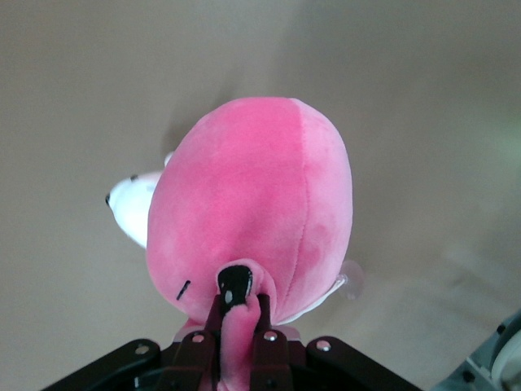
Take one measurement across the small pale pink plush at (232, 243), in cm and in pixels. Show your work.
Actual span ≈ 15.5 cm
Opposite edges: (176, 307), (335, 127)
Apparent span = √((335 - 176)² + (307 - 127)²) = 240 px
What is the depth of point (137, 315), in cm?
65.8
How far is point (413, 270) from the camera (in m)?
0.63
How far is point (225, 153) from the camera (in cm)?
19.5
